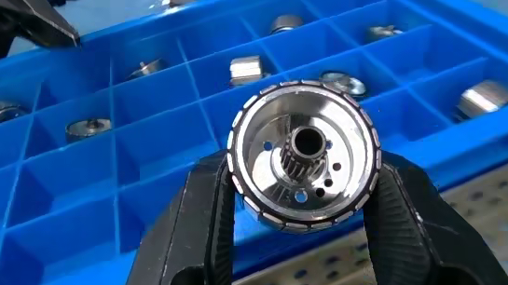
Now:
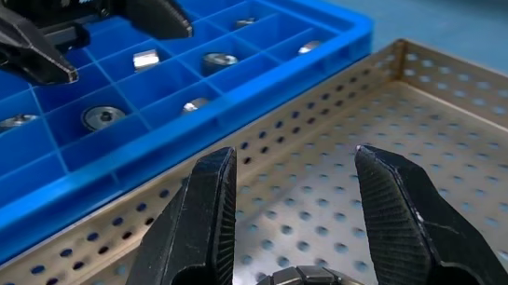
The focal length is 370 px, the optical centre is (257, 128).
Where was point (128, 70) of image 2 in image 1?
[221, 82]
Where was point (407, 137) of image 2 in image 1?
out of view
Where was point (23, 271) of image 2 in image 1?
out of view
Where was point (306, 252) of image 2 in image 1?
out of view
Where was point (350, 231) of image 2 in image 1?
out of view
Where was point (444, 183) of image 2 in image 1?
out of view
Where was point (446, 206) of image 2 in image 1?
on the gripper
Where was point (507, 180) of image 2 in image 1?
out of view
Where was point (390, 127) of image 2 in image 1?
out of view
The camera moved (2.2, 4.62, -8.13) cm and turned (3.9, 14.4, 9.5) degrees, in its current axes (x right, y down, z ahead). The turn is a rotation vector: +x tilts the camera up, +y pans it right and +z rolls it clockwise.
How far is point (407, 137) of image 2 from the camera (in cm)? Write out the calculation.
Match in image 1: out of view, so can't triangulate
Depth ≈ 26.2 cm
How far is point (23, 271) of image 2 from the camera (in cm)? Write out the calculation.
Match in image 1: out of view, so can't triangulate
Depth ≈ 17.9 cm
